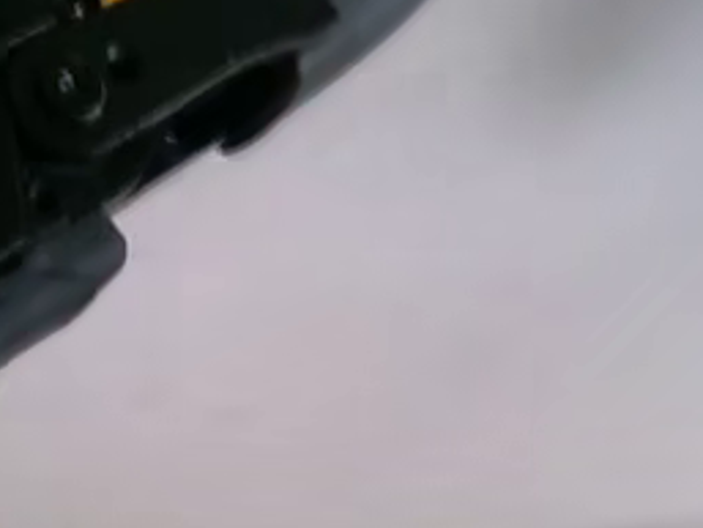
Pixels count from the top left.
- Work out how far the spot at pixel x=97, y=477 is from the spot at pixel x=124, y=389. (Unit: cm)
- 8 centimetres
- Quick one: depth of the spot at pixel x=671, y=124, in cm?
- 36 centimetres
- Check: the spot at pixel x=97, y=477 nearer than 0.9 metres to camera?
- yes
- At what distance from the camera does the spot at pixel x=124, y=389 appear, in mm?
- 433 millimetres
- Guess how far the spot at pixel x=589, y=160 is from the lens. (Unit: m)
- 0.37 metres
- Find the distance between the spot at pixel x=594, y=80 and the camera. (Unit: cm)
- 34 centimetres
